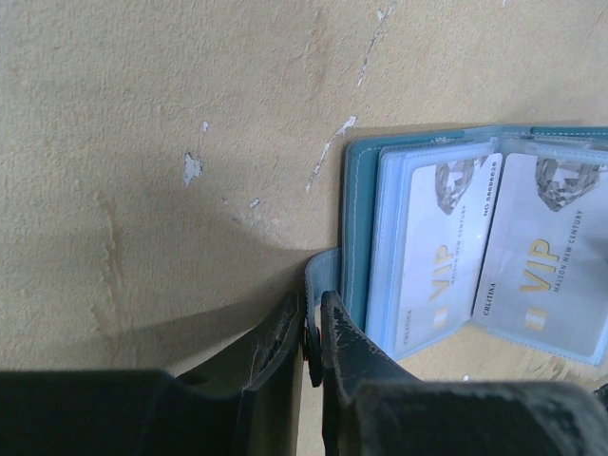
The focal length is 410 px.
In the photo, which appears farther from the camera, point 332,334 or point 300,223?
point 300,223

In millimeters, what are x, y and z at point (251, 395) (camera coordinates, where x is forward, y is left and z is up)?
(57, 7, -23)

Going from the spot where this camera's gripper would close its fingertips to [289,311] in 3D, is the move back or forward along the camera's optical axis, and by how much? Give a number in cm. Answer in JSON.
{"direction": "back", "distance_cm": 2.9}

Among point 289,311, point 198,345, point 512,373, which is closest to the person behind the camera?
point 289,311

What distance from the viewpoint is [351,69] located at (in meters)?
0.133

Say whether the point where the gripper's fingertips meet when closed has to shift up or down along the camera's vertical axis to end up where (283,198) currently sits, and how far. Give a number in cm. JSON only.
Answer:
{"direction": "up", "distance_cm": 3.6}

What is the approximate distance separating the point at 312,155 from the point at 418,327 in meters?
0.094

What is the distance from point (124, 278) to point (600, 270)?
186 millimetres

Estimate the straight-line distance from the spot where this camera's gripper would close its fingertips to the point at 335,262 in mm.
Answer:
18

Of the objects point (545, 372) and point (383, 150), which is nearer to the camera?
point (383, 150)

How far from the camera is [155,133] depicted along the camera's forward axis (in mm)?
111

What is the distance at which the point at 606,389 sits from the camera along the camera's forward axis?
41.0 centimetres

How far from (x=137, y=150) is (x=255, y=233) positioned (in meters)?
0.044

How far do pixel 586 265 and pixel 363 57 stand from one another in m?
0.132

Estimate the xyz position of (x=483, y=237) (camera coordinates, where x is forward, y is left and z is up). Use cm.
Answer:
(18.4, -8.3, -0.5)

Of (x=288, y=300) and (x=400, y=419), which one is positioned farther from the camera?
(x=288, y=300)

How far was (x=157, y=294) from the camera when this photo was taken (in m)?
0.126

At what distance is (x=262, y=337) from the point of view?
97 mm

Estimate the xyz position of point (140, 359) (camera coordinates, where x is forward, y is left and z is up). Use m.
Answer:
(0.130, 0.051, -0.041)

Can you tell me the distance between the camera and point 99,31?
0.320ft

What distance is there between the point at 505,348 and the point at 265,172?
0.217 metres

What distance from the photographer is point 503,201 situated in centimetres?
18.0

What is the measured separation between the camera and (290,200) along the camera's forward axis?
13.8 centimetres

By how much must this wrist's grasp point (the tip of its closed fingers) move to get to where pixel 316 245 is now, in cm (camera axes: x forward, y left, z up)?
(0.2, -0.2, 2.0)

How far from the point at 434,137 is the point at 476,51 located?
3.8 cm

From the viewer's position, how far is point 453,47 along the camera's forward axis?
15.1cm

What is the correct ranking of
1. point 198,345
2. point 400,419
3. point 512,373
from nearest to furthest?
point 400,419
point 198,345
point 512,373
